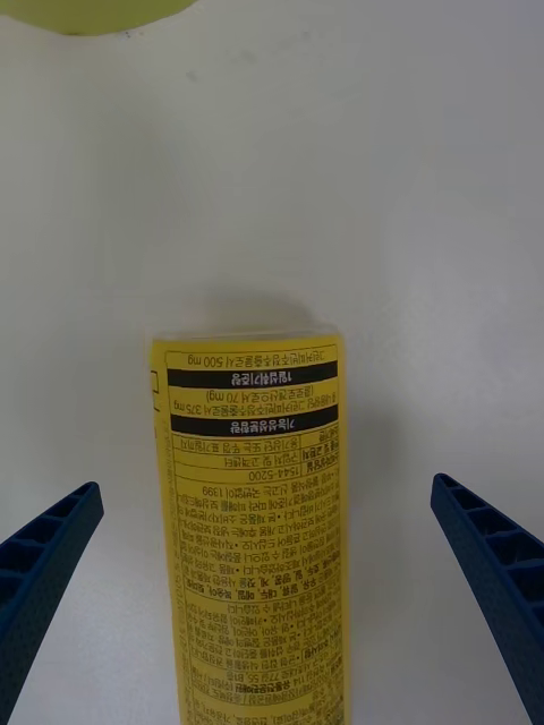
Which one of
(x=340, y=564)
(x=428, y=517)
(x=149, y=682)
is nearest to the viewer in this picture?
(x=340, y=564)

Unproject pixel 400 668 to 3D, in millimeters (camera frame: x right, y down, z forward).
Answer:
(55, 129, 187)

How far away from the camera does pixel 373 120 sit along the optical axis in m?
0.166

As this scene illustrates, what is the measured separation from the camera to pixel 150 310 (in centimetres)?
18.1

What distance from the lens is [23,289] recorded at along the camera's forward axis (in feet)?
0.606

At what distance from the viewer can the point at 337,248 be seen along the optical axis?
0.172 meters

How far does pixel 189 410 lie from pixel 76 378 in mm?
87

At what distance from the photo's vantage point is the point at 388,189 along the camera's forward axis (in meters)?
0.168

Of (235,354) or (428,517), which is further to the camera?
(428,517)

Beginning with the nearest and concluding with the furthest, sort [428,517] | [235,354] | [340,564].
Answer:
[235,354] → [340,564] → [428,517]

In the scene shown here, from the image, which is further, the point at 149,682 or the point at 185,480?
the point at 149,682

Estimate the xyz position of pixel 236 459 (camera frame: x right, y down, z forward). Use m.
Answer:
(-0.009, 0.026, 0.122)

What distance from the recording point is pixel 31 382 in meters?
0.189

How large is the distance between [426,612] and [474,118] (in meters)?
0.194

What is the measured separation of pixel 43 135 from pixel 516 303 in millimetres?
196

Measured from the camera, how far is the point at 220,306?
7.01 inches

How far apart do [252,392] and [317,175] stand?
0.319 feet

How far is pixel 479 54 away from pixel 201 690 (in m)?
0.238

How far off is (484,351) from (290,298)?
3.02 inches

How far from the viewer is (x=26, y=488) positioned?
194mm

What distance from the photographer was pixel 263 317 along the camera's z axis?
177 mm

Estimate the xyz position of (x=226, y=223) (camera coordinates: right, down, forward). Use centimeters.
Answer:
(-1.7, -5.6, 17.5)
